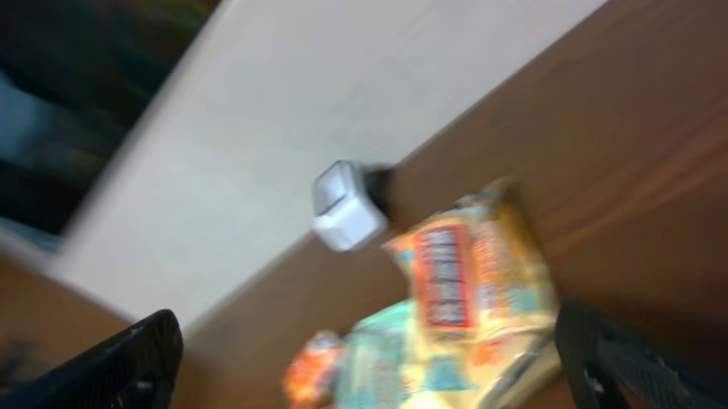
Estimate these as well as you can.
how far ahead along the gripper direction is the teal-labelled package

about 5.3in

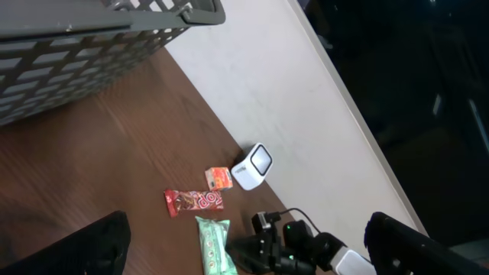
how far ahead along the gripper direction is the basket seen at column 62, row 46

about 4.4in

